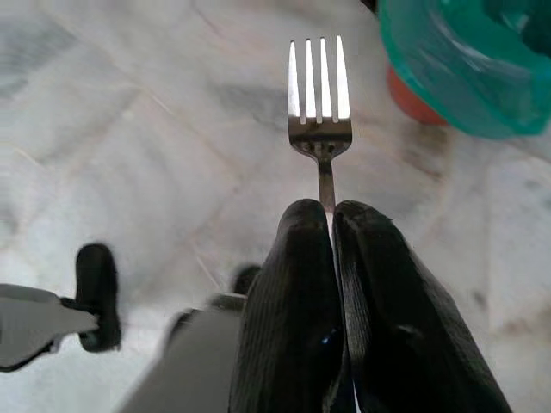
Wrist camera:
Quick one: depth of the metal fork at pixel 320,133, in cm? 12.0
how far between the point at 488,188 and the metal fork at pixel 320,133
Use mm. 662
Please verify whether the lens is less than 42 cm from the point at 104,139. No.
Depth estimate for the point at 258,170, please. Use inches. 26.2
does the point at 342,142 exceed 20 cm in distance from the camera No.
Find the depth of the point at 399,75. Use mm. 486
